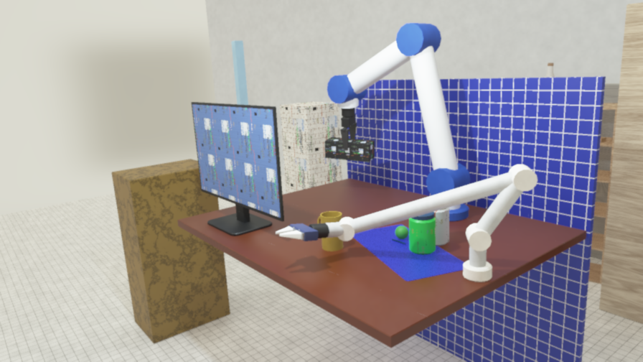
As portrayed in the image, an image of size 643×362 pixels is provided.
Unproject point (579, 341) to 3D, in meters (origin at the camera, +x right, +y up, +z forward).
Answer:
(0.869, -0.540, 1.618)

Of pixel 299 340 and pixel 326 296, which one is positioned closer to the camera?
pixel 326 296

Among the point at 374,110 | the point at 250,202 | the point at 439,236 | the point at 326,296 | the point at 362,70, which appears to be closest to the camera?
the point at 326,296

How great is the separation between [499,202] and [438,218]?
0.922 ft

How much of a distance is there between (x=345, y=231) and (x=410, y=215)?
200mm

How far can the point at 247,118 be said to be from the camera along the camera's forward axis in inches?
62.25

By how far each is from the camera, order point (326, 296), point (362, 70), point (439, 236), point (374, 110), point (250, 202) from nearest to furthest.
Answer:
1. point (326, 296)
2. point (439, 236)
3. point (250, 202)
4. point (362, 70)
5. point (374, 110)

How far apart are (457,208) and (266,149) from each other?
0.713m

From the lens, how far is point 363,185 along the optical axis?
88.51 inches

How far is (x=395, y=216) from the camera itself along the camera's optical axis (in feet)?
4.331

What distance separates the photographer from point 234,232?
166.5 centimetres

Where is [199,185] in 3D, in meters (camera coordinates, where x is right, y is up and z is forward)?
(-0.586, -0.022, 2.300)

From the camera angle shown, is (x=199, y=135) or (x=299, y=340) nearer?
(x=199, y=135)

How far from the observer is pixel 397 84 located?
2.041 meters

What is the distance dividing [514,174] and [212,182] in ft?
3.792

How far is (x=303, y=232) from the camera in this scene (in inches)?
51.38

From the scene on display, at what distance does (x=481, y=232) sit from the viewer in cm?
119.2

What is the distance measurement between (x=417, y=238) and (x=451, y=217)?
13.18 inches

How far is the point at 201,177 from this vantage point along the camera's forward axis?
1.956m

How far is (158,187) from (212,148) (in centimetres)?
50.5

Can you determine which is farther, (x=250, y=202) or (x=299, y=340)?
(x=299, y=340)

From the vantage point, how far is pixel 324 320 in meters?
2.410

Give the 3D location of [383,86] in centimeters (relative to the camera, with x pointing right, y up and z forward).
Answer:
(27.2, 41.4, 210.8)
